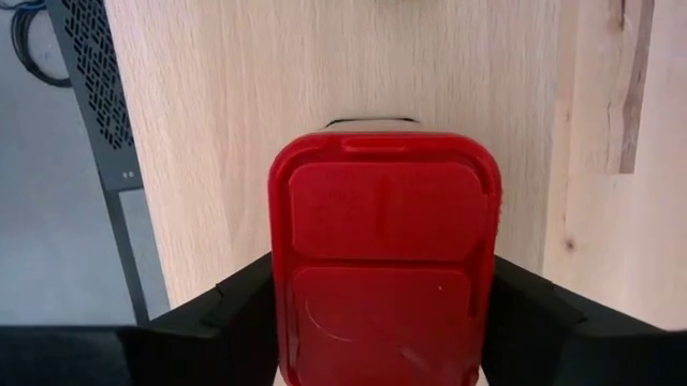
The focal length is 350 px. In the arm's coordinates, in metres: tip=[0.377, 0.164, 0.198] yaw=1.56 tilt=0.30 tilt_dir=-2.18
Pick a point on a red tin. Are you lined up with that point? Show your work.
Red tin: pixel (383, 247)
Spot straight below the gripper: (378, 257)
Offset right in the picture ≈ 0.007 m
Offset up in the picture ≈ 0.015 m
Picture right, in the arm's axes = (cos(yaw), sin(yaw)) = (cos(1.56), sin(1.56)) = (0.011, 1.000)
Picture up, in the arm's axes = (-sin(yaw), cos(yaw)) = (-1.000, 0.011)
Move = offset right × picture right + offset up × picture up = 0.007 × (0.011, 1.000) + 0.015 × (-1.000, 0.011) = (-0.015, 0.007) m
New position = tip + move = (0.377, 0.164) + (-0.015, 0.007) = (0.362, 0.171) m
Distance to move = √((-0.015)² + 0.007²) = 0.017 m
Lined up (within 0.02 m)? 0.017 < 0.02, so yes
